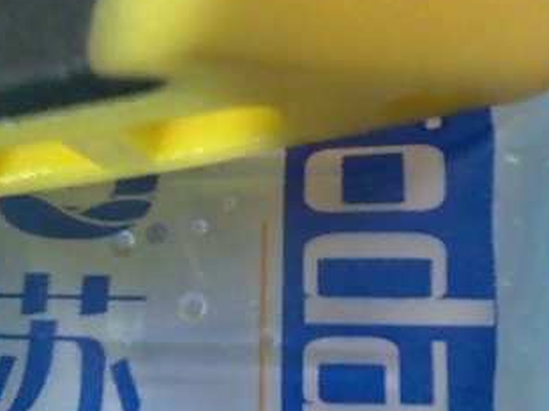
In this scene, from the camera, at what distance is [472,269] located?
2.12 inches

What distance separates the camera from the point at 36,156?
0.047m

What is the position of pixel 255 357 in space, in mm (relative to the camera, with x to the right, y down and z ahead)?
(-2, 12, 54)

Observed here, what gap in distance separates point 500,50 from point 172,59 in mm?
24

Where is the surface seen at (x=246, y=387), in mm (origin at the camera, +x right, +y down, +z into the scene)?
(-2, 14, 53)

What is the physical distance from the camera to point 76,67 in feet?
0.112

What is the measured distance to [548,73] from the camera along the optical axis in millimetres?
52

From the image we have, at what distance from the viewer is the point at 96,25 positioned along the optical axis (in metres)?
0.034

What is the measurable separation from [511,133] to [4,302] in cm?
4.2

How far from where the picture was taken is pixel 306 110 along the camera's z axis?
44mm

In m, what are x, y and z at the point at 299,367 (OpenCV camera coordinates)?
(0.002, 0.013, 0.053)

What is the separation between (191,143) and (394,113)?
0.044 ft

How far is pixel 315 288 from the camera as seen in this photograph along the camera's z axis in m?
0.054

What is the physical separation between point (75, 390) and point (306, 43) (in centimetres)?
3.3

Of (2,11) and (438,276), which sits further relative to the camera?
(438,276)

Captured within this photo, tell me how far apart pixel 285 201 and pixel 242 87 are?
18 millimetres

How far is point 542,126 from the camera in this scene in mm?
55

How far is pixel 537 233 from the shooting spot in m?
0.054

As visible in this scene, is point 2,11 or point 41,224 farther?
point 41,224
